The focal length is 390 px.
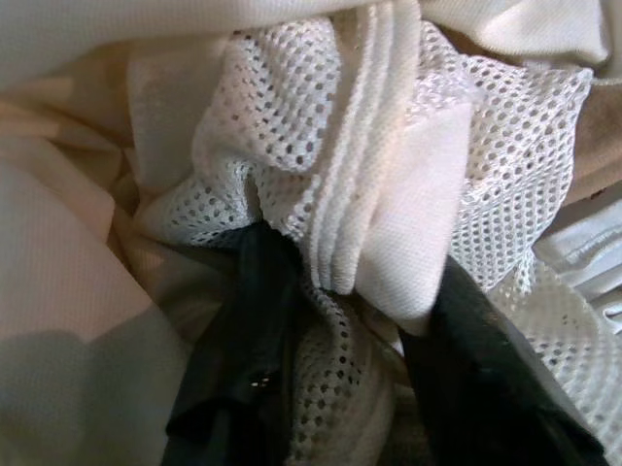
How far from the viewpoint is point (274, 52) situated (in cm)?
6.4

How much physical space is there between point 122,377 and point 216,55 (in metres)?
0.06

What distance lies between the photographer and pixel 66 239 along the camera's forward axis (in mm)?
77

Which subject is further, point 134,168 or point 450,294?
point 134,168

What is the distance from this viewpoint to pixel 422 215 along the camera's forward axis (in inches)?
2.38

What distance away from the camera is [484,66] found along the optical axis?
0.269ft

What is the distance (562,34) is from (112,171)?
108 millimetres

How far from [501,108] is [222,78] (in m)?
0.06

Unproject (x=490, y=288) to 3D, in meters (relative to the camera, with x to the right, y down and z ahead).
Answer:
(0.043, 0.015, 0.095)

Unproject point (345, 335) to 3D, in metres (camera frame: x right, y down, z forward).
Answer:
(0.006, 0.019, 0.071)

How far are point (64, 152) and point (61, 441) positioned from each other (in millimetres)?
61

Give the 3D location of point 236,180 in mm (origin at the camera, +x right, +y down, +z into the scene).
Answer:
(-14, -9, 72)

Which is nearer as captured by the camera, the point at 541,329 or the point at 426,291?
the point at 426,291

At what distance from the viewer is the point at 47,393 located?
0.207ft

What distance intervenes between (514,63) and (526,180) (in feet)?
0.09

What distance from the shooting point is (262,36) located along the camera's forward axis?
66 mm

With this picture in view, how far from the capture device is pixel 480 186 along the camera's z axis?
0.08m

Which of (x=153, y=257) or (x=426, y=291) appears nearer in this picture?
(x=426, y=291)

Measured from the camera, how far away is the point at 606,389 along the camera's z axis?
7.3 centimetres

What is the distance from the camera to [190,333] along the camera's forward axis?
8.1 cm

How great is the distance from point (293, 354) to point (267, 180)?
0.03 m
